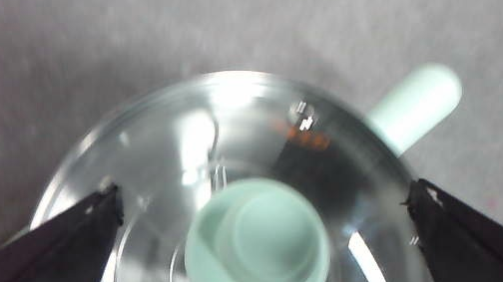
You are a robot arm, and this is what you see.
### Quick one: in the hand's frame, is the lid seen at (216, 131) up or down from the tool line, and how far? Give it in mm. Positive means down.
22

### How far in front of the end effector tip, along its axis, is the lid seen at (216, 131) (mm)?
86

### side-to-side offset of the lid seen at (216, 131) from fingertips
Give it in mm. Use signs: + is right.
-25

